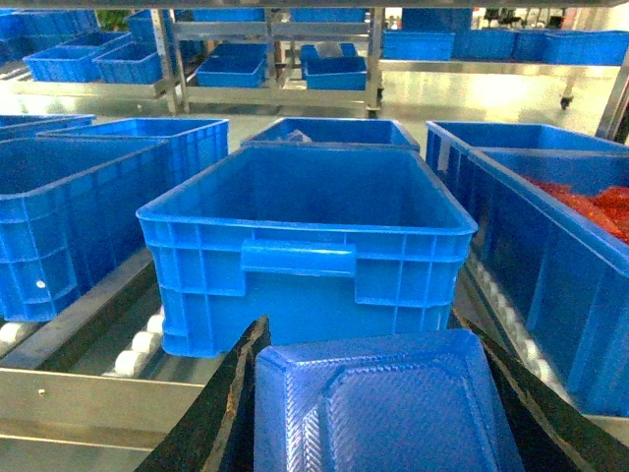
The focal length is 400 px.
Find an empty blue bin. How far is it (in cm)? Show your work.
Position in the image: (306, 237)
Edges: (153, 258), (472, 219)
Apparent size = sqrt((472 - 153)**2 + (258 - 219)**2) = 321 px
Physical size ~ 30.1 cm
Depth = focal length * physical size / apparent size = 400 * 30.1 / 321 = 37.5 cm
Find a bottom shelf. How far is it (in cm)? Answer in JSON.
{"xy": [89, 398], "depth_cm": 38.5}
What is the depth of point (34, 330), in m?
0.465
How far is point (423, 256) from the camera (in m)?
0.349
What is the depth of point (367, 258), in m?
0.350
